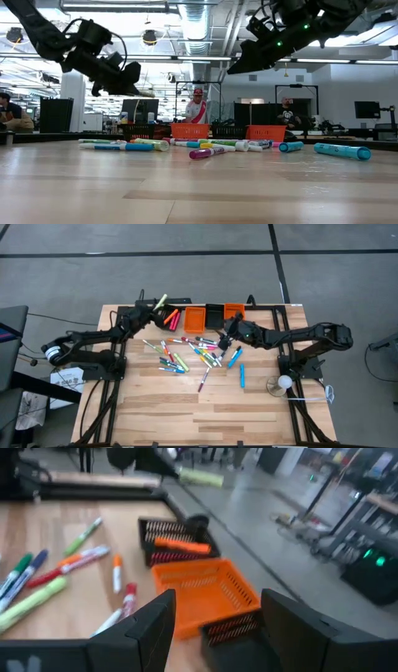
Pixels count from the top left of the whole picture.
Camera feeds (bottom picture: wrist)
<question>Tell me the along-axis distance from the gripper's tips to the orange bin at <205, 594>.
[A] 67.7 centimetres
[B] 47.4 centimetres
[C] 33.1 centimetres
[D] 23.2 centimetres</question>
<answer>D</answer>
